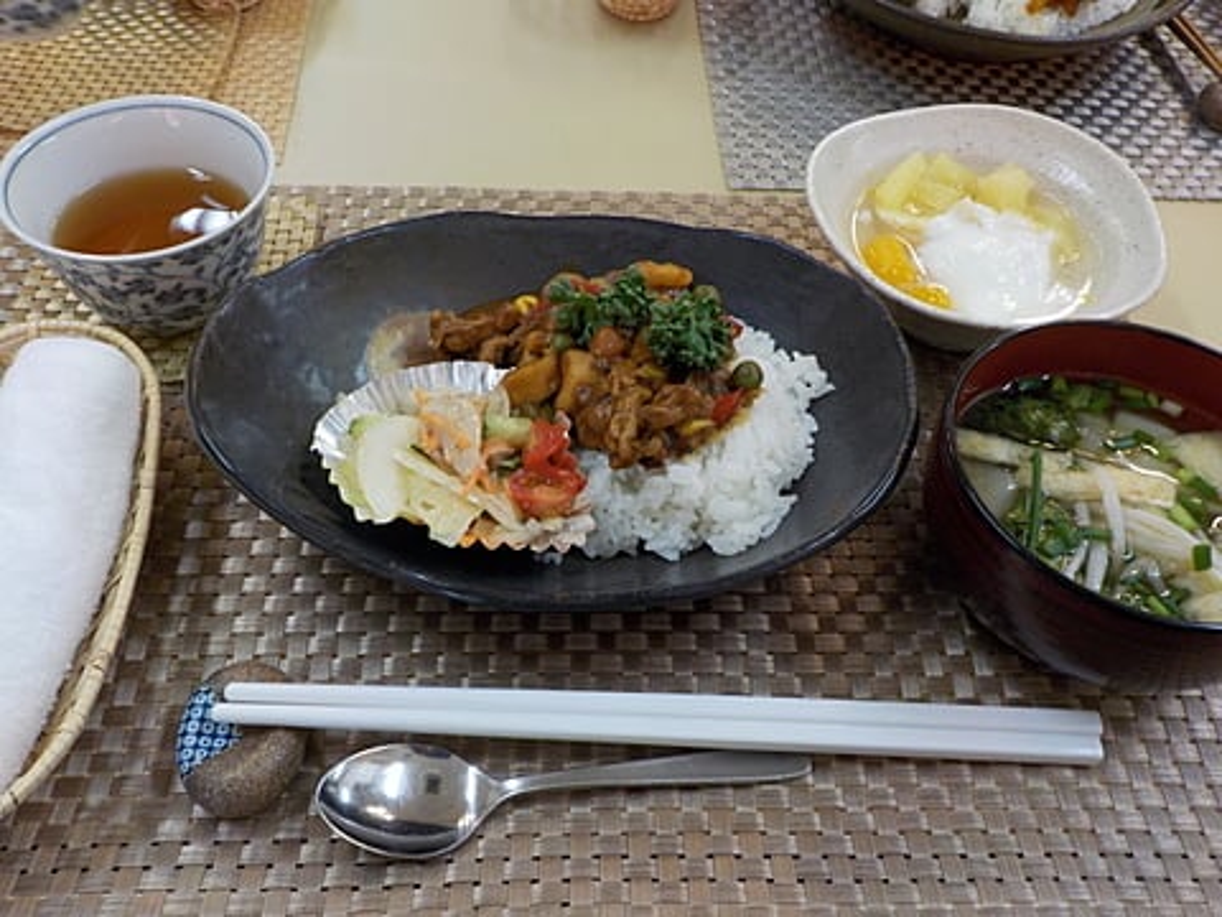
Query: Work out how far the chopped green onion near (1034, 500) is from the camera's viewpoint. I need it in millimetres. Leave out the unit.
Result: 456
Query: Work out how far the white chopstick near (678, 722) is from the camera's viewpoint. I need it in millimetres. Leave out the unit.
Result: 422
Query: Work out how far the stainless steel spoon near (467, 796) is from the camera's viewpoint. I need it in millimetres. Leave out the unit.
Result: 414
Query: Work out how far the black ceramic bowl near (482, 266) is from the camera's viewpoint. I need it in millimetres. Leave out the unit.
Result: 524
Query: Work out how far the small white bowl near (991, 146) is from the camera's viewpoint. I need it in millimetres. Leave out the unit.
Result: 589
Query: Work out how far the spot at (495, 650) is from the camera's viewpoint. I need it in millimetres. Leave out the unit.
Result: 449
